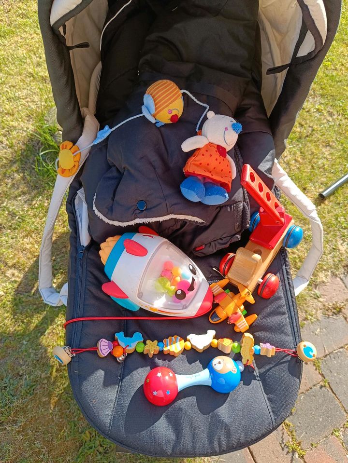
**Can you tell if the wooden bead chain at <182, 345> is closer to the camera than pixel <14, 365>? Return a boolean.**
True

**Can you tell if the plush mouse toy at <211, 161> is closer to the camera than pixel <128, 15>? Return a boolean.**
True

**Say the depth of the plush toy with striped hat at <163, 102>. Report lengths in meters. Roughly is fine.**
About 0.95 m.

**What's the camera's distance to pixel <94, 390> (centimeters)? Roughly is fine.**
About 92 cm.

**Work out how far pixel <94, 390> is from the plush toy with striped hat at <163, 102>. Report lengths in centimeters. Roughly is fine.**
About 45 cm.

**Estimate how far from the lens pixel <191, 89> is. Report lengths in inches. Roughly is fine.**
About 39 in.

